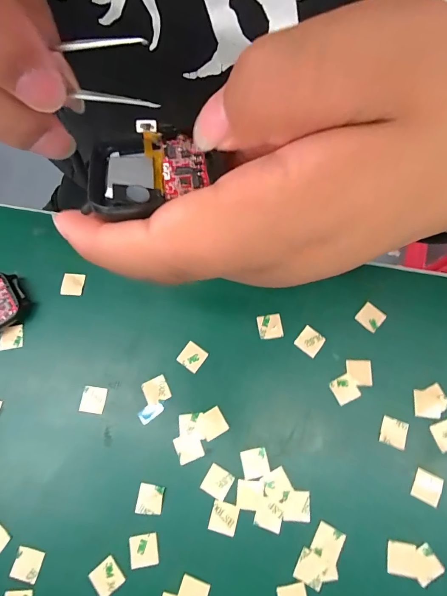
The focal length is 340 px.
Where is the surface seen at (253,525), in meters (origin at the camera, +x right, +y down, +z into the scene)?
(0.017, 0.130, 0.194)

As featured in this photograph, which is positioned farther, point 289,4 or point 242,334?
point 242,334

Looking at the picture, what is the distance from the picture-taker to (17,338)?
0.23 m

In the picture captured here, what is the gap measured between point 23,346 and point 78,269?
0.06 m

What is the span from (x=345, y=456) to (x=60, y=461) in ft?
0.56

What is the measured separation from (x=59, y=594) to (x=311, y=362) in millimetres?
193

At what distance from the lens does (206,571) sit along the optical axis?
0.19m

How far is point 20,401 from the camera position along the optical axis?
217mm

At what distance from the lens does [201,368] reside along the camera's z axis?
8.68 inches

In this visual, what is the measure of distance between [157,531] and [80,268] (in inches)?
6.81

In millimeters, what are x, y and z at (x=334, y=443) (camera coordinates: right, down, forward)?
(66, 87, 204)

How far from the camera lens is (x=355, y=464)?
0.20m

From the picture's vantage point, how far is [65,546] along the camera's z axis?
19.4 cm

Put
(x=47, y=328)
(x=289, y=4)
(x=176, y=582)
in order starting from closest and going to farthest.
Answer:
(x=289, y=4)
(x=176, y=582)
(x=47, y=328)

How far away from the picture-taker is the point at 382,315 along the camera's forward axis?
226 millimetres

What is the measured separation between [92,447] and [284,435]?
0.12 meters

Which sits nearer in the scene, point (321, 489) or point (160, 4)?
point (160, 4)

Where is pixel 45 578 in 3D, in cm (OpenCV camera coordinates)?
(-9.9, 15.6, 19.0)

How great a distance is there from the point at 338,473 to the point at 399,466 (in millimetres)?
37

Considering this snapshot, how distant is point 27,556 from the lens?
0.19 meters

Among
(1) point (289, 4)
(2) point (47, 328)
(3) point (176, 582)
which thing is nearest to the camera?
(1) point (289, 4)

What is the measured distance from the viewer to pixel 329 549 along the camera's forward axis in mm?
189
